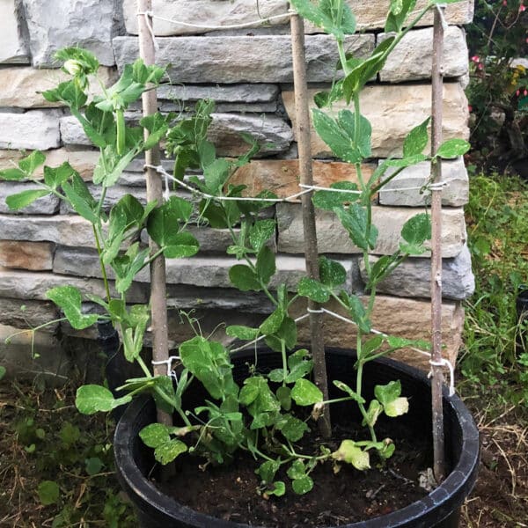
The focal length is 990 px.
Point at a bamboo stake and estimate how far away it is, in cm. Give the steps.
Position in the image: (438, 249)
Edges: (438, 6), (438, 481)
Size in pixels = 481 − 6 = 475 px
Physical size ≈ 55.5 cm
Distance from the camera = focal length × physical size / size in pixels = 990 × 55.5 / 475 = 115.7 cm
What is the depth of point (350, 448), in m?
1.210
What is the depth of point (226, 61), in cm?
129.4
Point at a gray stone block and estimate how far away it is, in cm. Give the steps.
Position in the image: (242, 57)
Edges: (115, 59), (372, 48)
Size in pixels = √((372 − 115)² + (59 − 48)²) = 257 px
Physical size ≈ 33.4 cm
Distance from the camera = focal length × physical size / size in pixels = 990 × 33.4 / 257 = 128.7 cm
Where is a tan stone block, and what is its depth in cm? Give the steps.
Position in the image: (395, 114)
Edges: (293, 121), (465, 109)
Size in pixels = √((465 − 293)² + (121 − 109)²) = 172 px
Physical size ≈ 22.3 cm
Distance from the camera = focal length × physical size / size in pixels = 990 × 22.3 / 172 = 128.4 cm
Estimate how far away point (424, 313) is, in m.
1.370
